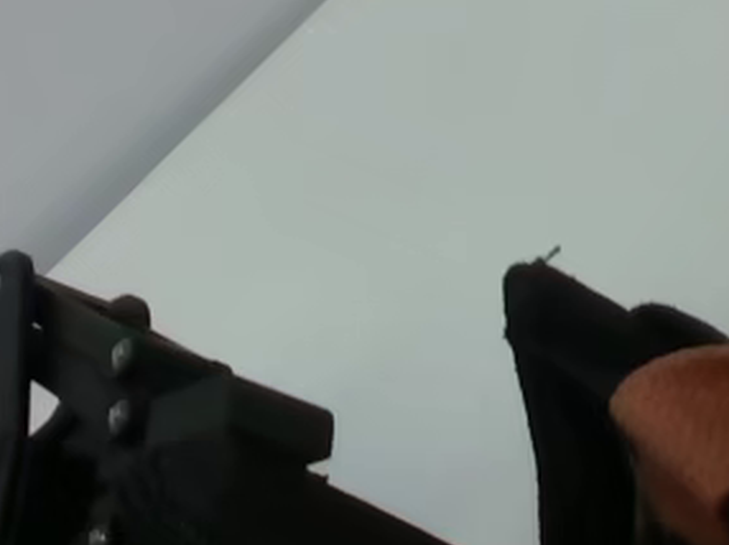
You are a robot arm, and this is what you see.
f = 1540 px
- please estimate depth for the surface at x=345, y=82
Answer in cm. Round it. Don't use digits.
- Sixty-eight centimetres
- Work out which of the surface at x=368, y=202 and the surface at x=635, y=286 is closer to the camera.
- The surface at x=635, y=286
- What distance separates the surface at x=549, y=92 from the camera? Answer in cm. Round it. Don't use digits.
- Sixty centimetres
- how far away is the surface at x=709, y=286 from the camera in this shot
Answer in cm. Round it. Don't use digits.
- Forty-nine centimetres
